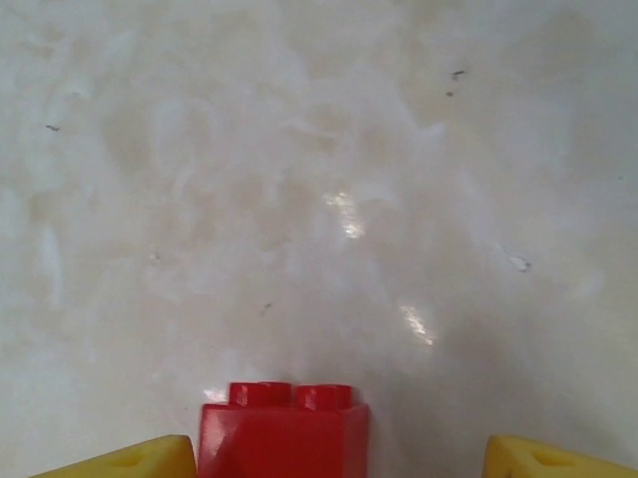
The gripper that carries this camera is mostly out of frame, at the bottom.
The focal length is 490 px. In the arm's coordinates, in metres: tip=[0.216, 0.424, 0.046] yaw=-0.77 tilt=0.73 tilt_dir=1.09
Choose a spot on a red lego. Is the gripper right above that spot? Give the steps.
Red lego: at (282, 453)
Going straight down, the gripper lands at: (340, 460)
Offset right in the image ≈ -0.011 m
Offset up in the image ≈ 0.001 m
Image right, in the arm's axes = (cos(yaw), sin(yaw)) = (cos(-0.77), sin(-0.77)) = (0.718, -0.696)
Image up, in the arm's axes = (-sin(yaw), cos(yaw)) = (0.696, 0.718)
Move = offset right × image right + offset up × image up = -0.011 × (0.718, -0.696) + 0.001 × (0.696, 0.718) = (-0.007, 0.008) m
Goal = tip + move = (0.216, 0.424) + (-0.007, 0.008) = (0.209, 0.432) m
Distance to move = √((-0.007)² + 0.008²) = 0.011 m
Lined up (within 0.02 m)? 0.011 < 0.02, so yes
